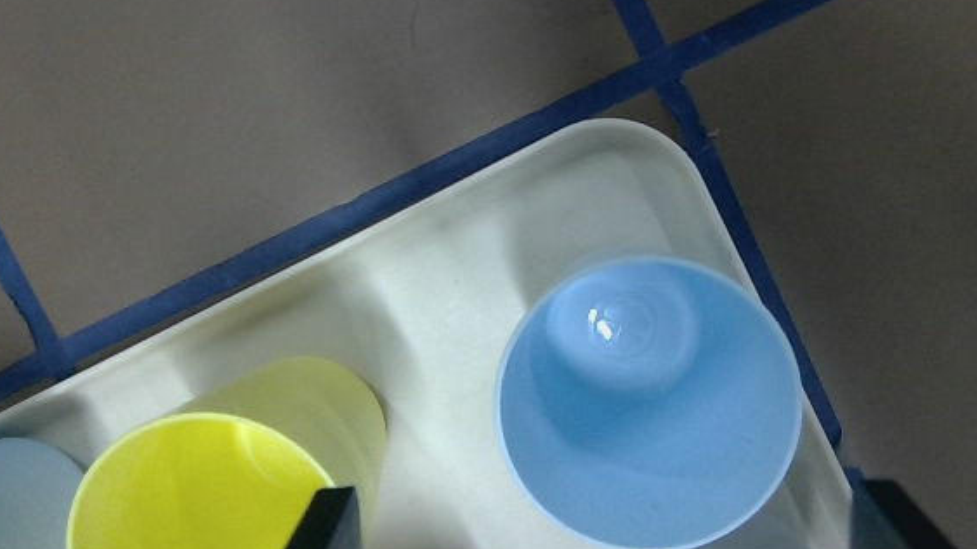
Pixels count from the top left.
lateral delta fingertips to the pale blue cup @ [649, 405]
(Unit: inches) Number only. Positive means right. +1.0
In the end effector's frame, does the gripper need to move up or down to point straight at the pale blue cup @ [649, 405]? down
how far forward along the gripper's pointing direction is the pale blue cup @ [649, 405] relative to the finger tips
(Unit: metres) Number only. 0.111
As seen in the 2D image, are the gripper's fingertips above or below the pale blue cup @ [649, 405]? below
